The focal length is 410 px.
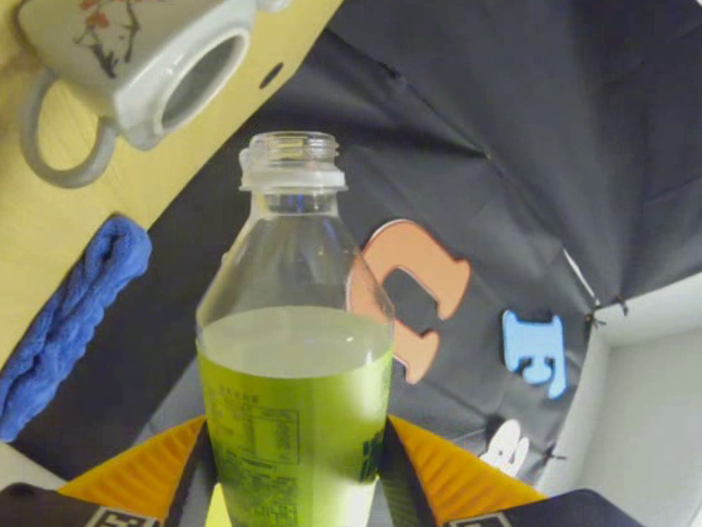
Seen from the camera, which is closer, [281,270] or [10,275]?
[281,270]

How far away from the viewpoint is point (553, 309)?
124.9cm

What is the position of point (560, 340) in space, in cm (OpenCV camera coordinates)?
(75.3, 31.5, 127.3)

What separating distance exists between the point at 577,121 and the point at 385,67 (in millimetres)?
499

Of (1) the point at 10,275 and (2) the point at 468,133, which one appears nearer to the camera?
(1) the point at 10,275

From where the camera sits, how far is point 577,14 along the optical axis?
0.56 metres

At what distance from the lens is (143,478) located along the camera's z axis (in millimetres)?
87

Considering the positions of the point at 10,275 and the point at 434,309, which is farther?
the point at 434,309

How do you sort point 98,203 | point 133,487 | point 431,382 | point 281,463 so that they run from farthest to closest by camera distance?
1. point 431,382
2. point 98,203
3. point 281,463
4. point 133,487

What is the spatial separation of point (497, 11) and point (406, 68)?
324 mm

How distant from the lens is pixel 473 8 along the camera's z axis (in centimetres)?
60.9

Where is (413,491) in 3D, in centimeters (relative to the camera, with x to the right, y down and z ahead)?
(1.9, 7.1, 9.3)

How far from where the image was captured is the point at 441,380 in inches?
35.22

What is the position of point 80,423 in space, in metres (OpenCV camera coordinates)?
(-0.403, 0.288, 0.468)

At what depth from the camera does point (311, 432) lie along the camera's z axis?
0.10 m

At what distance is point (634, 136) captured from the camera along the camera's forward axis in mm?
688

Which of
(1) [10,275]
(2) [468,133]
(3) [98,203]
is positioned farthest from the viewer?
(2) [468,133]

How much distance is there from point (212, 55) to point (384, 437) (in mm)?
171

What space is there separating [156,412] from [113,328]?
0.541ft

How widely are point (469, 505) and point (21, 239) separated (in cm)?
30.6

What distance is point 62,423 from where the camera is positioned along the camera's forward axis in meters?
0.45

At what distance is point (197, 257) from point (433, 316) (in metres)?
0.55

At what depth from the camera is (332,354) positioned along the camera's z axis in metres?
0.10
